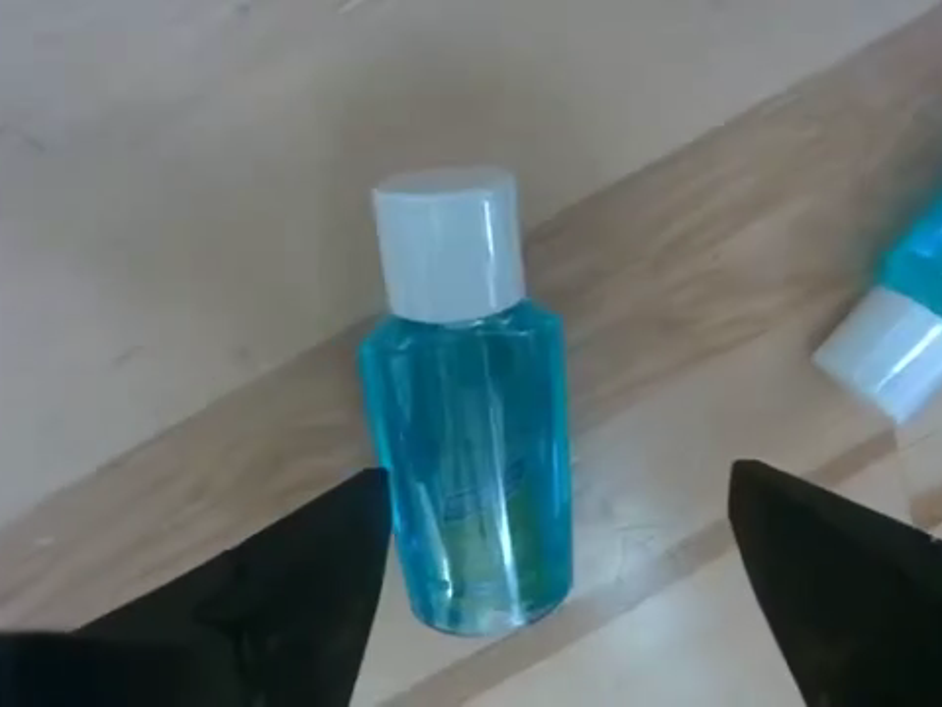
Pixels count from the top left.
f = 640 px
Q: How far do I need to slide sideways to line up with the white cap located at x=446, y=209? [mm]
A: Estimate: 19 millimetres to the left.
